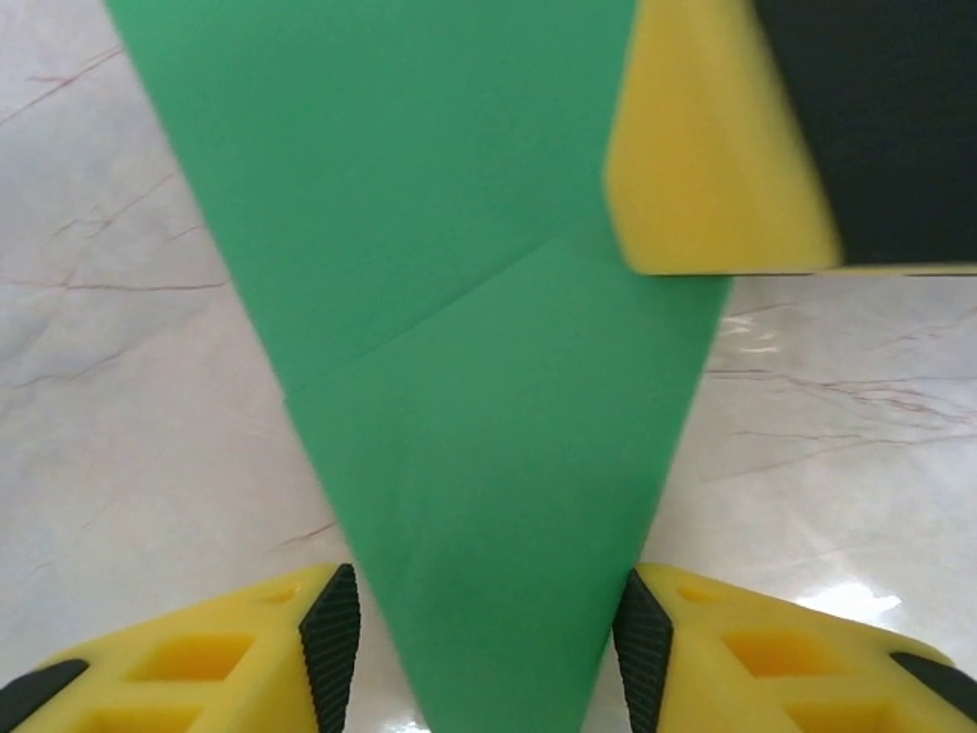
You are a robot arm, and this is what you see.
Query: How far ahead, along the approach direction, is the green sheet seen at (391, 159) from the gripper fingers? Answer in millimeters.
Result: ~49 millimeters.
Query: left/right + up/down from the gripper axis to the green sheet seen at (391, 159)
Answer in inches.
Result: Left by 0.7 inches; up by 2.3 inches.
